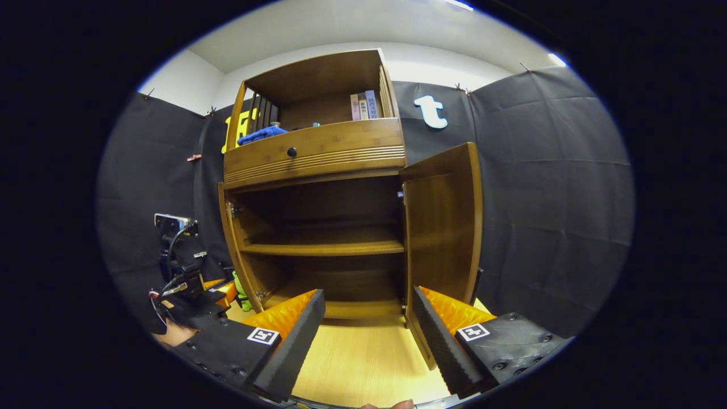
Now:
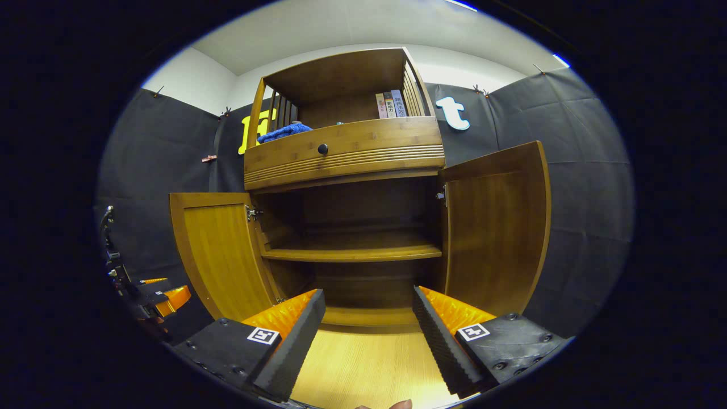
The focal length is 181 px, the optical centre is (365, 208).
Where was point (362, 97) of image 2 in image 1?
[340, 97]
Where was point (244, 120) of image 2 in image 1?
[227, 120]
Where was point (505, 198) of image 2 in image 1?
[445, 198]
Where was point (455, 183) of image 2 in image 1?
[410, 183]
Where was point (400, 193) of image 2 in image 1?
[373, 190]
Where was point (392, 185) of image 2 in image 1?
[365, 183]
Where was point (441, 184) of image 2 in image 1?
[401, 183]
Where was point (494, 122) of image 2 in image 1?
[473, 121]
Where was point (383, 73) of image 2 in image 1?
[358, 74]
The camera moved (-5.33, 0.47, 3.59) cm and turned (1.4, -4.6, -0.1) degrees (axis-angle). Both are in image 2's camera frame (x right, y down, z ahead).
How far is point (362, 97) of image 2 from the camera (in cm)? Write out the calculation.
In image 1: (340, 97)
Lens distortion: too large to triangulate
Depth by eye ≈ 73.8 cm
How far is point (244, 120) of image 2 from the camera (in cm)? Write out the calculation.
In image 1: (227, 120)
Lens distortion: too large to triangulate
Depth by eye ≈ 82.3 cm
